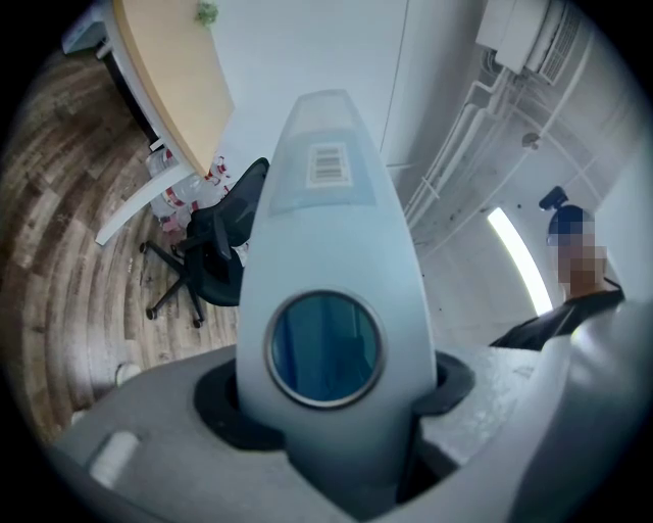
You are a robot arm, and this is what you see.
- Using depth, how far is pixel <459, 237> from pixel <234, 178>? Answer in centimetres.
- The distance is about 439.4 centimetres.
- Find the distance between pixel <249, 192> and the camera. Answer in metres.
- The camera is 1.034 metres from pixel <249, 192>.
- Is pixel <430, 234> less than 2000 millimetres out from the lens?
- Nope
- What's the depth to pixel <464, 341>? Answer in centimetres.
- Somewhere near 321.2 centimetres.
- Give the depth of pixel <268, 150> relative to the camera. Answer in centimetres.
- 133.5 centimetres or so.
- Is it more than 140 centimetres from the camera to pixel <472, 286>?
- Yep
